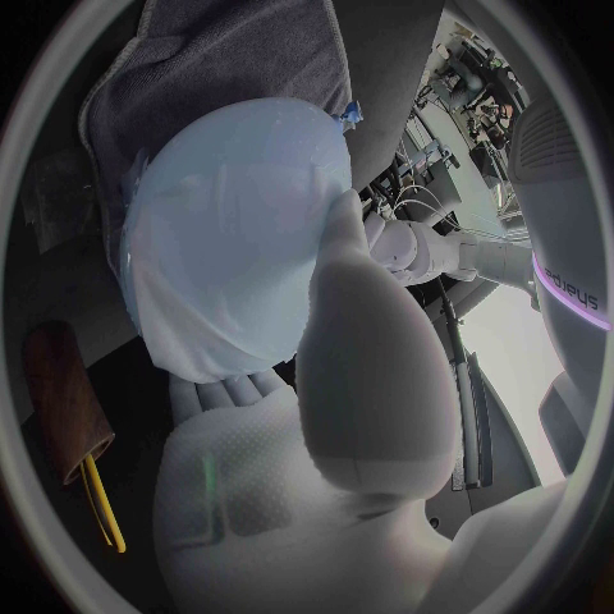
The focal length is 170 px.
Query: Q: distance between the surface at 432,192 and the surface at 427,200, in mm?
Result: 66 millimeters
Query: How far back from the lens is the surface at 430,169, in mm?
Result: 918 millimeters
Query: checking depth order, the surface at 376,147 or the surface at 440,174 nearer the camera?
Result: the surface at 376,147
